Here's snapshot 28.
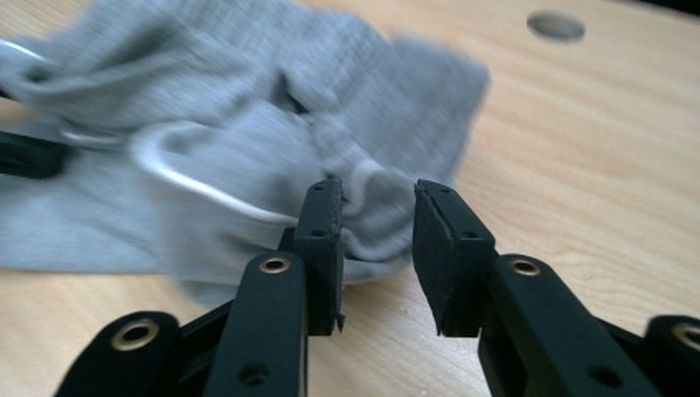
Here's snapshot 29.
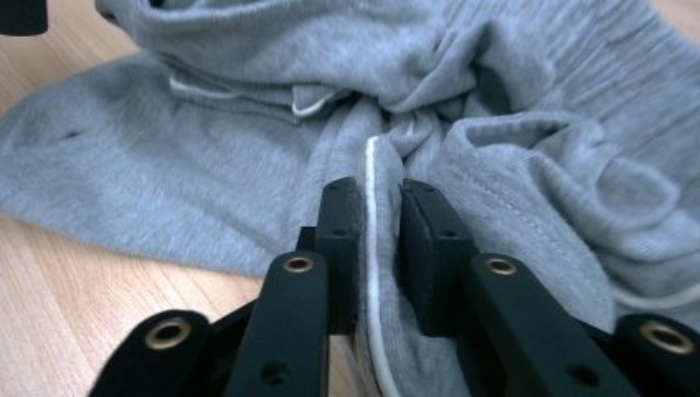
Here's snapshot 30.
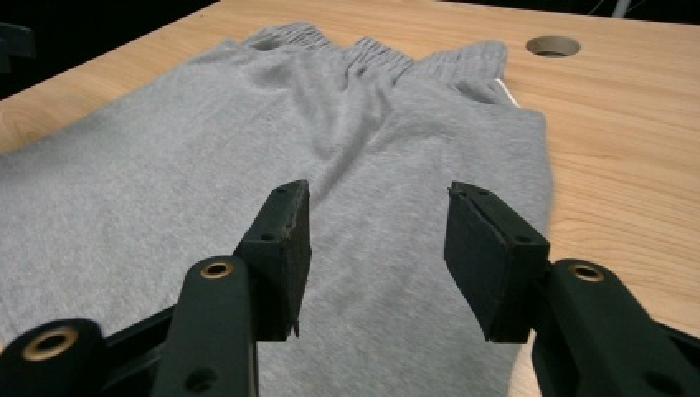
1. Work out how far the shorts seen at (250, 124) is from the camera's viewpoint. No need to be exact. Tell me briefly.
Somewhere near 31 centimetres.
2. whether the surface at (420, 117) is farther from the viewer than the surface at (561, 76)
No
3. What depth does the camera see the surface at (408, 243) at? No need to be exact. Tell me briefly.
It's roughly 21 centimetres from the lens.
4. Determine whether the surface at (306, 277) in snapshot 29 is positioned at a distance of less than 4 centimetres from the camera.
No
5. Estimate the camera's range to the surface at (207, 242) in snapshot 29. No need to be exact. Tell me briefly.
13 centimetres, roughly.
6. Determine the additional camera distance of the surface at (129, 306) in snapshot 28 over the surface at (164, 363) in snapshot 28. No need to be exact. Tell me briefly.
11 centimetres more distance.
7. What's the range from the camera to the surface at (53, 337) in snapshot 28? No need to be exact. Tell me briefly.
Approximately 16 centimetres.
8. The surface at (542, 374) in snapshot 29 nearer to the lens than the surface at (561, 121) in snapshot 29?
Yes
